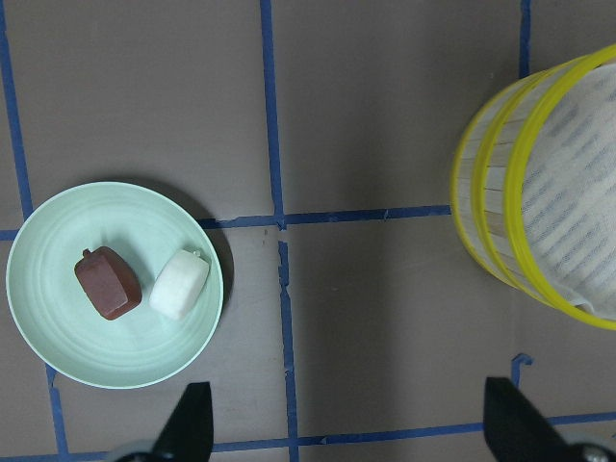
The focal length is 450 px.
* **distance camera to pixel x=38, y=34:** 40.9 cm
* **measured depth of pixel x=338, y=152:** 43.6 cm
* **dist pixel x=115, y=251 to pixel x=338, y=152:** 23.4 cm
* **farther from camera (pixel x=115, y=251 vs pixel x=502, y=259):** Pixel x=115, y=251
